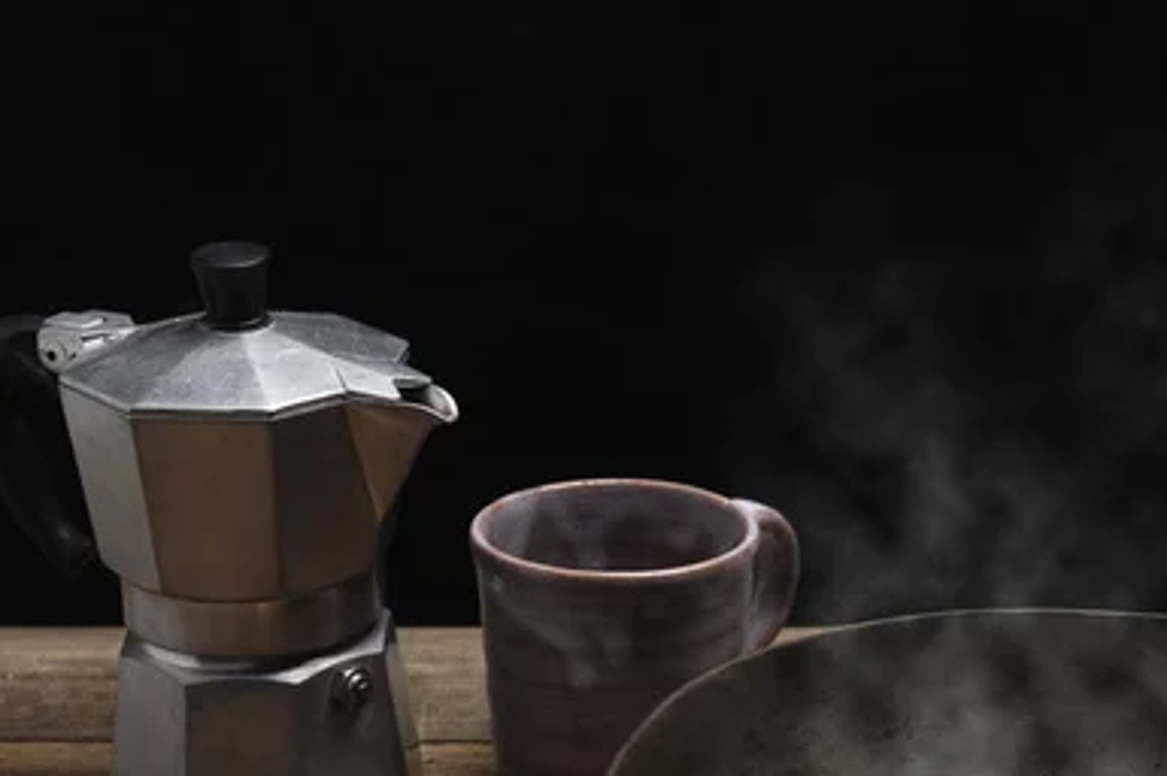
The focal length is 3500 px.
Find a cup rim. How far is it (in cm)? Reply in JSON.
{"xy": [613, 574], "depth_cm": 90.6}
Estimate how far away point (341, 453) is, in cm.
88.8
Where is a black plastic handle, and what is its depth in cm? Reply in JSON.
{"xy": [13, 434], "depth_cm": 92.2}
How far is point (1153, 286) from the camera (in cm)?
116.6
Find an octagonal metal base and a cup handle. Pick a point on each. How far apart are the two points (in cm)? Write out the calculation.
Octagonal metal base: pixel (265, 753), depth ≈ 90.9 cm
Cup handle: pixel (771, 574), depth ≈ 96.5 cm
Offset in the image plane ≈ 14.1 cm
Depth offset = 96.5 - 90.9 = 5.6 cm
Total distance = sqrt(offset in the image plane^2 + depth offset^2) = sqrt(14.1^2 + 5.6^2) = 15.2 cm
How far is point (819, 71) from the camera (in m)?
1.13
